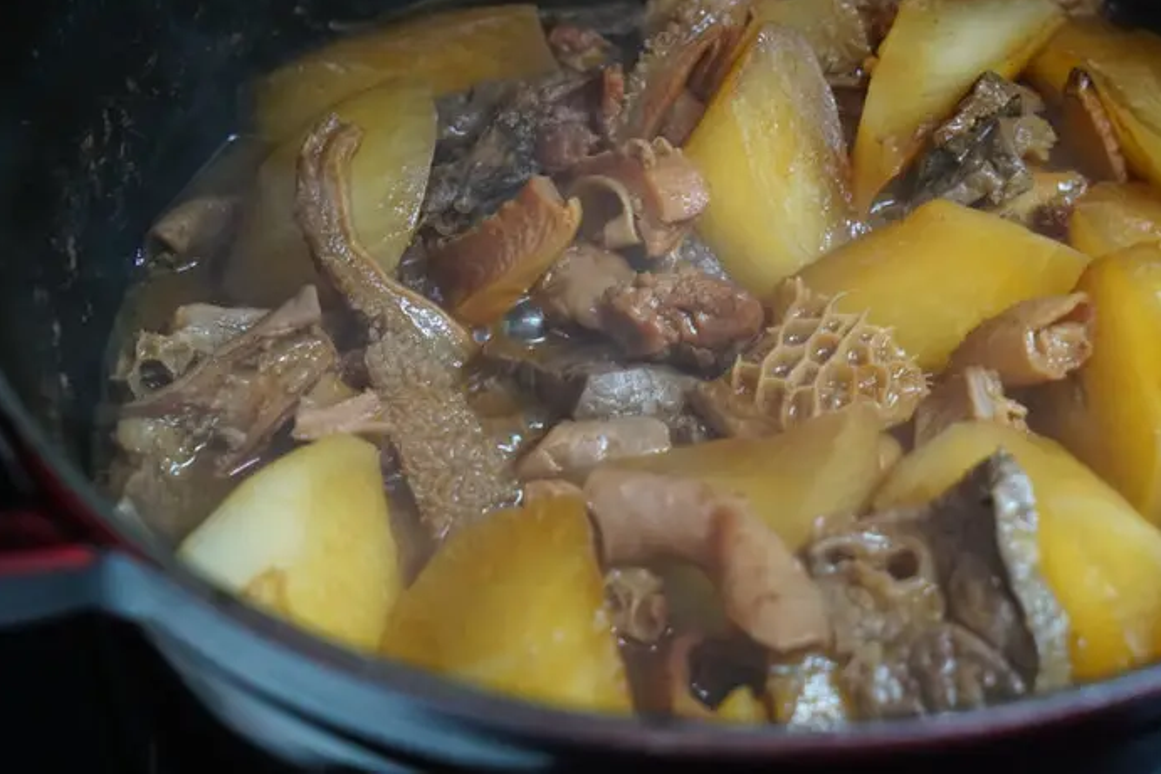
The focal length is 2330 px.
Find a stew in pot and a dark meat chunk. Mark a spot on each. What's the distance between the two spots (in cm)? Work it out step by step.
Stew in pot: at (770, 338), depth ~ 37.1 cm
Dark meat chunk: at (404, 350), depth ~ 37.7 cm
Offset in the image plane ~ 5.9 cm
Depth offset = 37.7 - 37.1 = 0.6 cm
Distance = sqrt(offset in the image plane**2 + depth offset**2) = sqrt(5.9**2 + 0.6**2) = 5.9 cm
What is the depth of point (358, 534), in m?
0.346
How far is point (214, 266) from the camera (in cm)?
41.0
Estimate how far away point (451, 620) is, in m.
0.319
